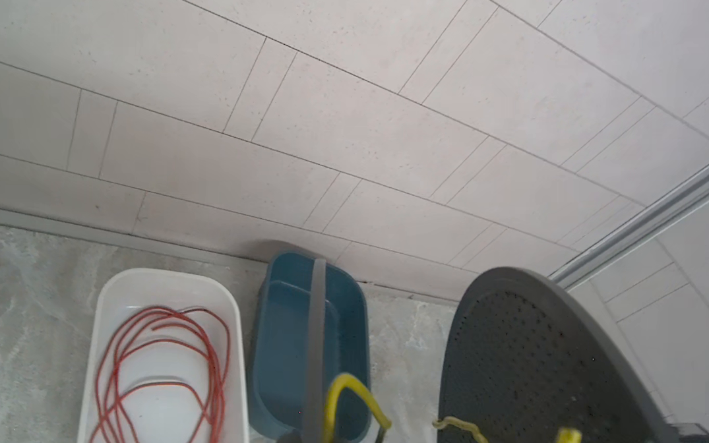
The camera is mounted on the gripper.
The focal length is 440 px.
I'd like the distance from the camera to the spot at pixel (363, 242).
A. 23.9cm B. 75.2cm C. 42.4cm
B
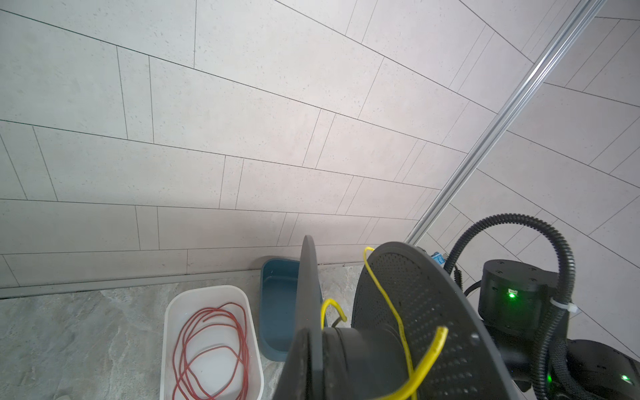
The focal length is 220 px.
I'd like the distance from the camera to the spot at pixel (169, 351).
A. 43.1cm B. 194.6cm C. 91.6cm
A
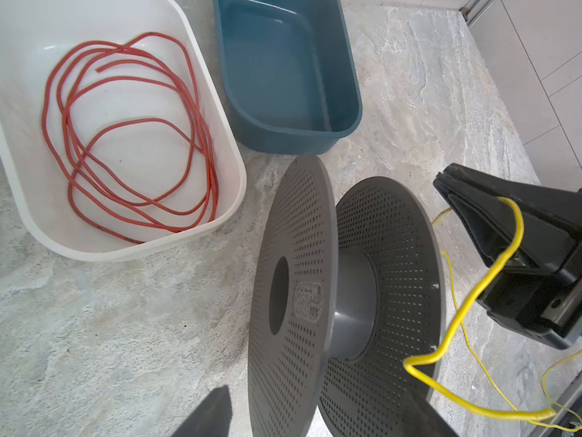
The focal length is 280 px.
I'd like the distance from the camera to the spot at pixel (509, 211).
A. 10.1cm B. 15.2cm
B
